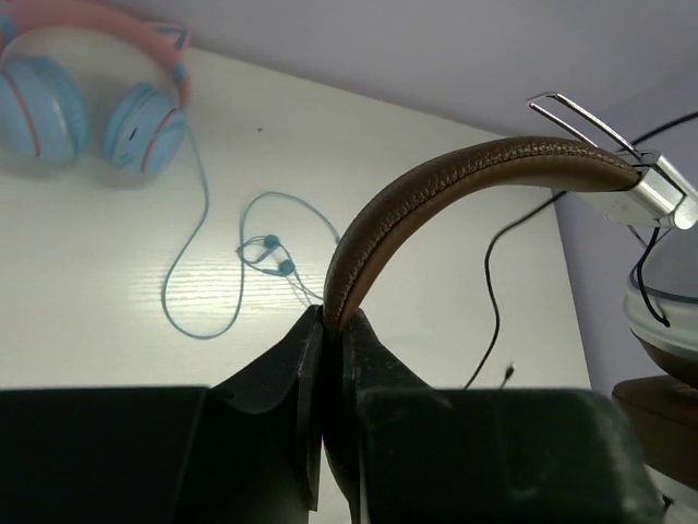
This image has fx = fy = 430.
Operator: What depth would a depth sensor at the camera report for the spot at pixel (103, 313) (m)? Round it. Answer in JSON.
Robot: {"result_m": 0.39}
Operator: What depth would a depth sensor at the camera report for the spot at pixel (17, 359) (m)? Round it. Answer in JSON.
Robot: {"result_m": 0.35}
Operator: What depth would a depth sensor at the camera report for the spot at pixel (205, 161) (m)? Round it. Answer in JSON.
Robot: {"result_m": 0.48}
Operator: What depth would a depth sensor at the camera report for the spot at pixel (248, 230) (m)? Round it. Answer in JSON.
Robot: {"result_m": 0.48}
